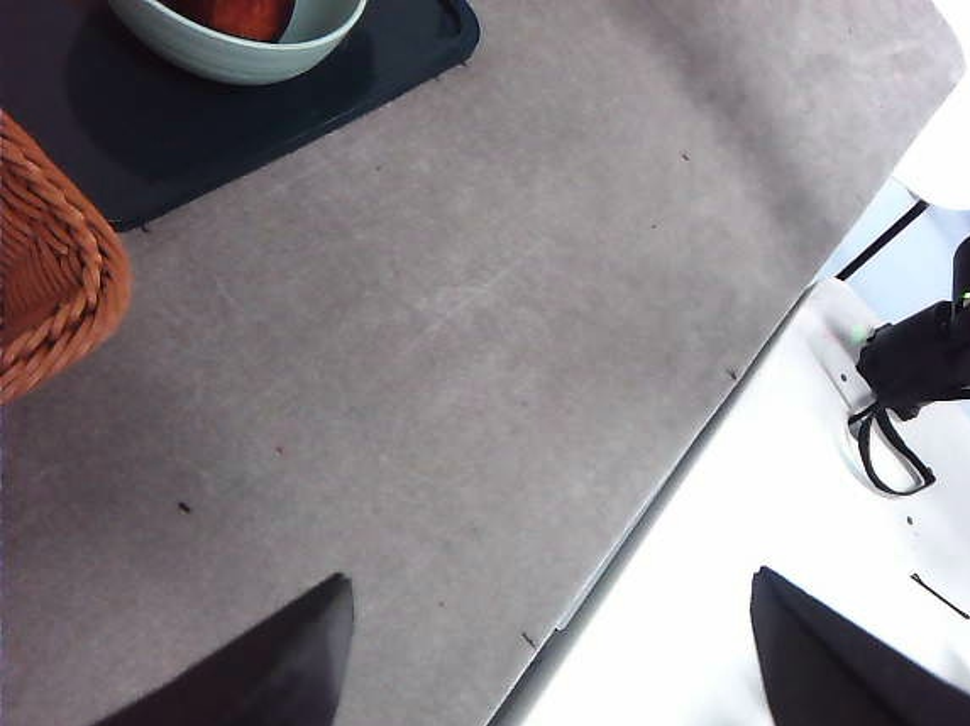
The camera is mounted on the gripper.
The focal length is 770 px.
the move, not forward, that aims the claw at the wicker basket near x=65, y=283? Answer in inches. A rough figure will do. Return JSON. Use signs: + is right and up.
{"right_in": -7, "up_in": 1}
fingers to the bowl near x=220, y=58 how far
Answer in inches. A rough figure will do. Return JSON.
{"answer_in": 12}
How far off is the dark tray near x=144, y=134 from the fingertips in each gripper direction? Answer in inches. A rough figure will do. Return JSON. Positive means right and up and forward.
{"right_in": -7, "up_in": 3, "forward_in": 10}
How far is the wicker basket beyond where the jaws currently end, along the gripper axis? Answer in inches. A rough figure will do. Return JSON.
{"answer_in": 6}
